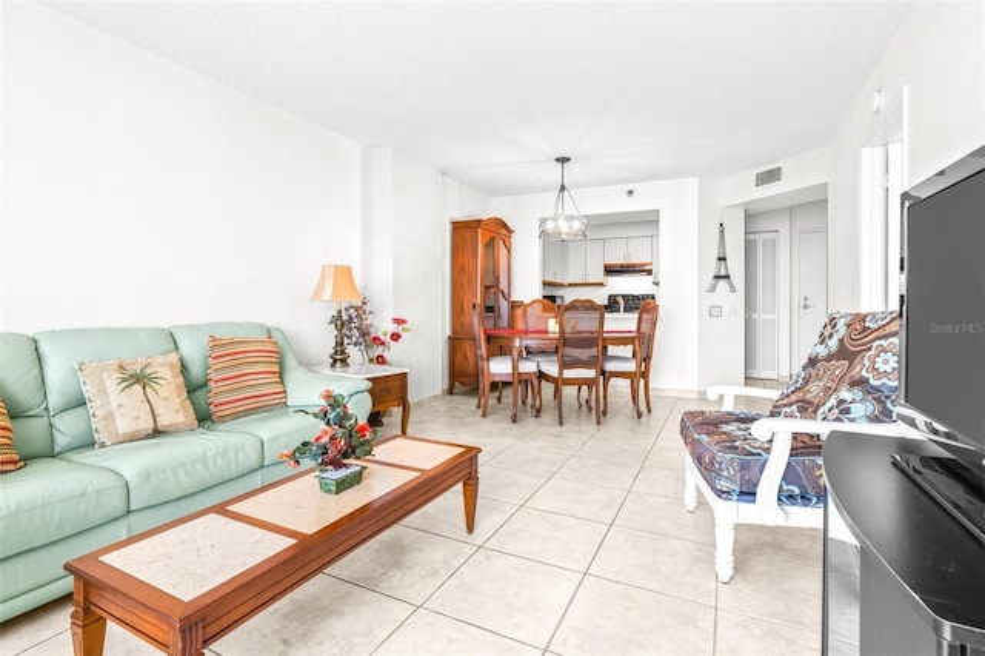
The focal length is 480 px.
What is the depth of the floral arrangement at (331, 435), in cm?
169.4
